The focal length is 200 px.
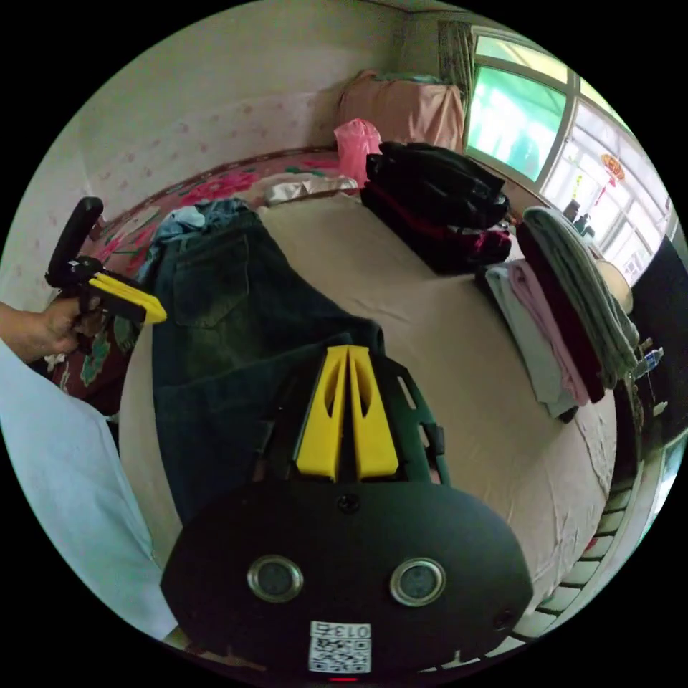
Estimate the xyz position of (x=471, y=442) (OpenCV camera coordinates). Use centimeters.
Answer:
(19.9, 14.3, 26.2)

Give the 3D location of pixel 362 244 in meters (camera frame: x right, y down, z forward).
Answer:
(0.042, -0.261, 0.448)

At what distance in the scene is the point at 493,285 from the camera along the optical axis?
14.07 inches

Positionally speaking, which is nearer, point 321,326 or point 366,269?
point 321,326

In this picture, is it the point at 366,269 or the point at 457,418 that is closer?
the point at 457,418

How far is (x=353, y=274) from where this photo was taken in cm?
39.7

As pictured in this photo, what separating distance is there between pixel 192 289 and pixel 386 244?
452mm

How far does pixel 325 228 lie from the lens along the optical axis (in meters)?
0.47

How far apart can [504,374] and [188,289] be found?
2.110 ft

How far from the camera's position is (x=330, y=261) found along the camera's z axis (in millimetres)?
412

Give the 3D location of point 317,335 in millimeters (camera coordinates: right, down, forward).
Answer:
(-42, -25, 292)

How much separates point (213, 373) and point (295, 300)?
0.570 feet

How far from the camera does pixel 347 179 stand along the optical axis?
2.324ft

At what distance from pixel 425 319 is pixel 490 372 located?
0.16 metres

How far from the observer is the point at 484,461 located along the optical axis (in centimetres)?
24.8

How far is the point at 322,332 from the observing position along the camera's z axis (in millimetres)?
294

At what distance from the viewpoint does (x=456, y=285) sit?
411 mm

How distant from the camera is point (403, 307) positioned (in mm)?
367

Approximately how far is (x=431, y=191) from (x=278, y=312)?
0.43 m

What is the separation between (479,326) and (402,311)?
0.571ft
